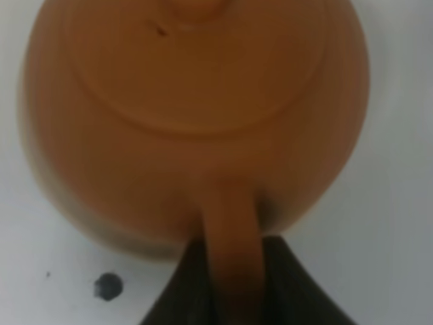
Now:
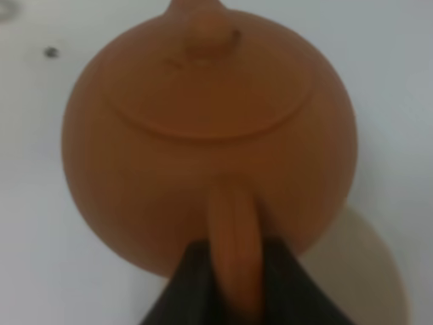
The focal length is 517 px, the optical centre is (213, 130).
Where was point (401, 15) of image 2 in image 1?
out of view
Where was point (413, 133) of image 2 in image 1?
out of view
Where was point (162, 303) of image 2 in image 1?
on the gripper
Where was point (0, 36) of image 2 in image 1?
out of view
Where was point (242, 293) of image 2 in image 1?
moved
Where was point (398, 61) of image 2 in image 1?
out of view
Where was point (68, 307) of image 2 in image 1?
out of view
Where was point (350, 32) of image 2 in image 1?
out of view
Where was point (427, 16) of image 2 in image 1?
out of view
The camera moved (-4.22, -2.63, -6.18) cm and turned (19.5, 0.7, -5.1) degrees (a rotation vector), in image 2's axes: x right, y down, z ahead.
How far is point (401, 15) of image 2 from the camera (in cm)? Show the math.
Match in image 1: out of view, so can't triangulate
Depth by eye ≈ 33.3 cm
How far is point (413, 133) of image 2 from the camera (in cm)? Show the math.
Match in image 1: out of view, so can't triangulate
Depth by eye ≈ 28.8 cm
